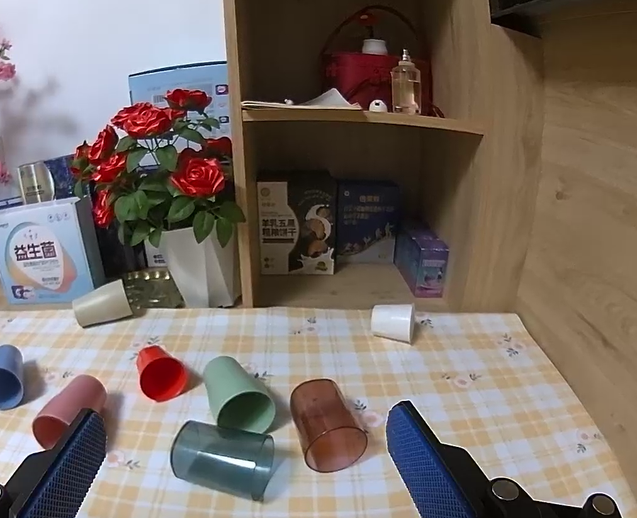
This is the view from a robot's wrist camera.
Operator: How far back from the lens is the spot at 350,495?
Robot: 13.7 in
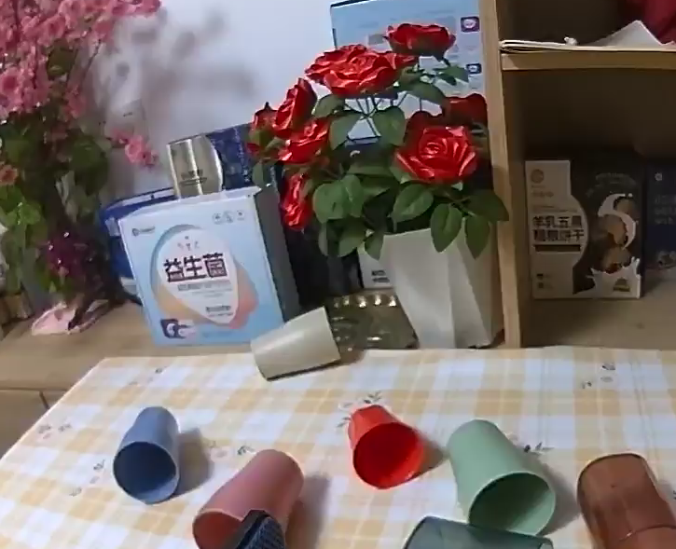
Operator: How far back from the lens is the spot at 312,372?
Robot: 28.6 in
